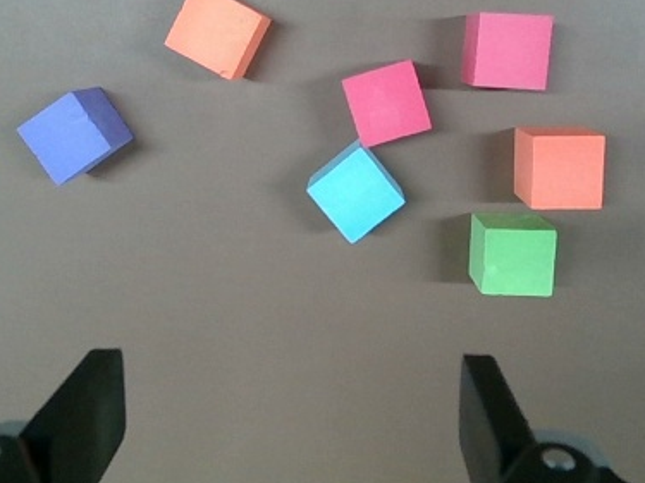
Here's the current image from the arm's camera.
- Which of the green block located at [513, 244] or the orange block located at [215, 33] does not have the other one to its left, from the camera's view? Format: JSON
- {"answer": "the orange block"}
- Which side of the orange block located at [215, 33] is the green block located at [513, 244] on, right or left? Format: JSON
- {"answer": "right"}
